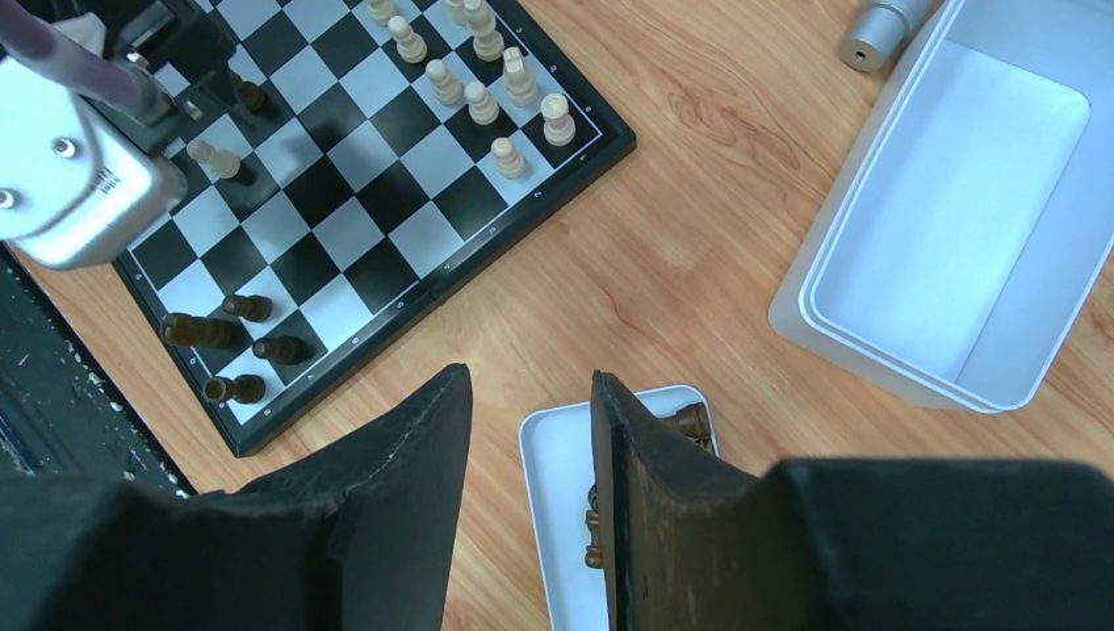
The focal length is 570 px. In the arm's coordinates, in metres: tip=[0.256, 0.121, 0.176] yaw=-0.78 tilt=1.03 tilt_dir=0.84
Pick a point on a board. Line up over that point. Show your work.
Board: at (369, 213)
Spot straight below the gripper: (566, 389)
Gap right in the image ≈ -0.110 m
Gap up in the image ≈ 0.097 m
Image right, in the arm's axes = (cos(yaw), sin(yaw)) = (cos(-0.78), sin(-0.78)) = (0.711, -0.703)
Image up, in the arm's axes = (-sin(yaw), cos(yaw)) = (0.703, 0.711)
Move = gap right × image right + gap up × image up = -0.110 × (0.711, -0.703) + 0.097 × (0.703, 0.711) = (-0.010, 0.146) m
Target = tip + move = (0.256, 0.121) + (-0.010, 0.146) = (0.246, 0.267) m
Distance to move = √((-0.010)² + 0.146²) = 0.146 m
Lined up already (within 0.02 m)? 0.146 ≥ 0.02, so no
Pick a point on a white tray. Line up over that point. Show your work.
White tray: at (555, 434)
Spot straight below the gripper: (566, 389)
Gap right in the image ≈ -0.007 m
Gap up in the image ≈ -0.024 m
Image right, in the arm's axes = (cos(yaw), sin(yaw)) = (cos(-0.78), sin(-0.78)) = (0.711, -0.703)
Image up, in the arm's axes = (-sin(yaw), cos(yaw)) = (0.703, 0.711)
Move = gap right × image right + gap up × image up = -0.007 × (0.711, -0.703) + (-0.024) × (0.703, 0.711) = (-0.022, -0.012) m
Target = tip + move = (0.256, 0.121) + (-0.022, -0.012) = (0.234, 0.109) m
Distance to move = √((-0.022)² + (-0.012)²) = 0.025 m
Lined up already (within 0.02 m)? 0.025 ≥ 0.02, so no
